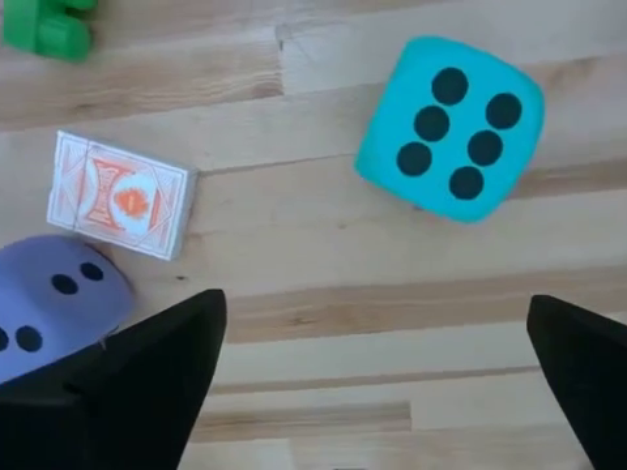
> If objects are stored in an array ordered by image column, with index 0 at the left, which gets index 0: the card near 122,193 or the teal dice cube near 447,150?
(A) the card
(B) the teal dice cube
(A) the card
> Which way, left or right in the image, would the card near 122,193 be shoved if the teal dice cube near 447,150 were pushed straight into it?
(A) left
(B) right
(A) left
